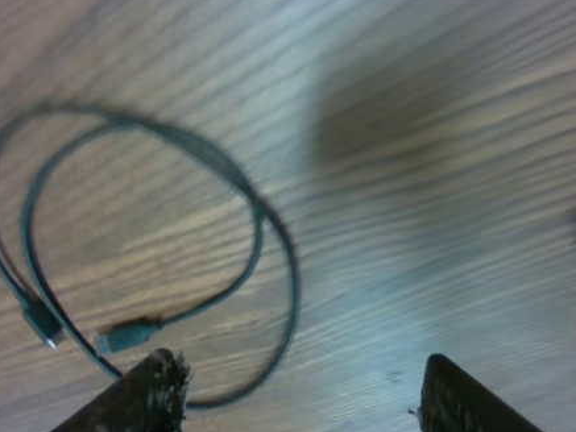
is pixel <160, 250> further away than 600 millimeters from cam No
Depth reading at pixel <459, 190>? 211 millimeters or so.
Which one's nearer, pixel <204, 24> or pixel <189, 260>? It looks like pixel <204, 24> is nearer.
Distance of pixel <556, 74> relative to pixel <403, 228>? Close to 100 millimeters.
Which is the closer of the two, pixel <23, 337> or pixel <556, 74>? Looks like pixel <556, 74>.
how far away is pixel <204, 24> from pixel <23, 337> Approximately 237 millimeters.
